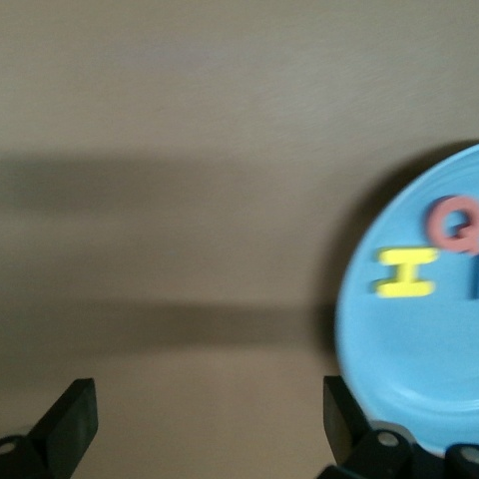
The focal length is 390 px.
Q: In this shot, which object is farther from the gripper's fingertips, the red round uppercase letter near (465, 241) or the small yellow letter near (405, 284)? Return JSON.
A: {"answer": "red round uppercase letter"}
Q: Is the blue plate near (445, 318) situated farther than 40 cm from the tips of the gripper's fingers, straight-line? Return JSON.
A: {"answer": false}
